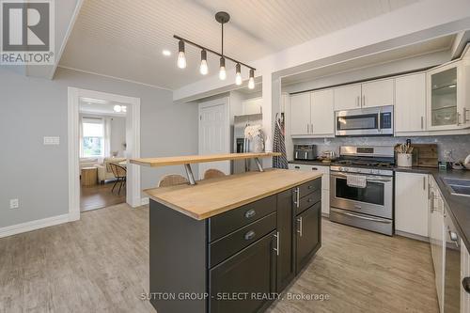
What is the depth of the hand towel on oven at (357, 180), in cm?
290.0
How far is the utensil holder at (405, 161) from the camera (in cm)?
280.7
